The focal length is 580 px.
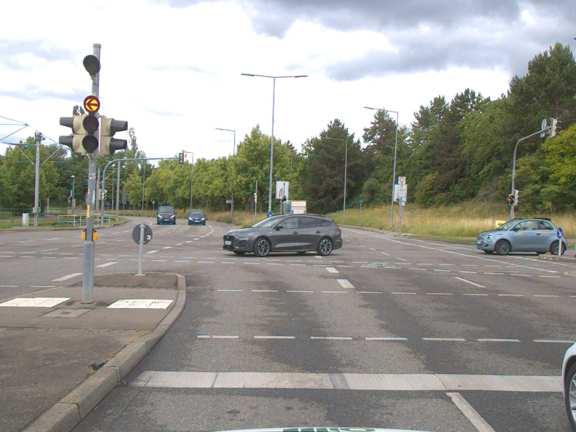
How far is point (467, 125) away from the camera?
63.0 meters

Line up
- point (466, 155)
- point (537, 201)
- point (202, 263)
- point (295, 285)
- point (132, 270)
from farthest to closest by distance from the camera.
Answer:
point (466, 155) → point (537, 201) → point (202, 263) → point (132, 270) → point (295, 285)

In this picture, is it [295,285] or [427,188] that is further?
[427,188]

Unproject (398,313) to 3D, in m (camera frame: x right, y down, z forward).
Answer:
(1.70, 1.43, 8.93)

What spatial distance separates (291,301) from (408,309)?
1.97 m

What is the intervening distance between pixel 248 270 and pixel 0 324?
7.94 m

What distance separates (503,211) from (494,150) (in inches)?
444

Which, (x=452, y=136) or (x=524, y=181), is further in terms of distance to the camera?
(x=452, y=136)

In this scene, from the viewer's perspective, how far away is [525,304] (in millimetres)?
10053

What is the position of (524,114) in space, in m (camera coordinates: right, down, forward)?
(22.63, -9.24, 55.15)

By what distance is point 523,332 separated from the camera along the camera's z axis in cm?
768

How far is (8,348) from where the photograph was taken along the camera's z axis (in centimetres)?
576

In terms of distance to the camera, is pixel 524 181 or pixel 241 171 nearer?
pixel 524 181

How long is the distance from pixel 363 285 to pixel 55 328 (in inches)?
268

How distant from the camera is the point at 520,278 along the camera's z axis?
14.3m

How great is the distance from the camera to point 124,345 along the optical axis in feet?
19.9

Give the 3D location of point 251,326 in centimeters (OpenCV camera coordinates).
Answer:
(-49, 142, 786)

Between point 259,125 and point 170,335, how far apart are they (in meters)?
58.7

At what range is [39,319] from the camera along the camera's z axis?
7786 mm

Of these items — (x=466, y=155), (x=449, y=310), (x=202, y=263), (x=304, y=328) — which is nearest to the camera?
(x=304, y=328)

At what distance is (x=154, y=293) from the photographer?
10.4 meters

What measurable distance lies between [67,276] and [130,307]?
4.86m

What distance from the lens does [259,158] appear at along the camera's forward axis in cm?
6386
